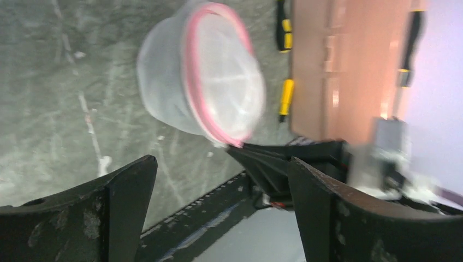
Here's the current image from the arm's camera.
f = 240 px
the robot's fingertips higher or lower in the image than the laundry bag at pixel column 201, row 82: lower
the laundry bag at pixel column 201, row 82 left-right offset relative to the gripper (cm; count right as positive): -2
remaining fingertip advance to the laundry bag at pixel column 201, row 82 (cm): 9
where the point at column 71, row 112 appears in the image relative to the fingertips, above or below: above
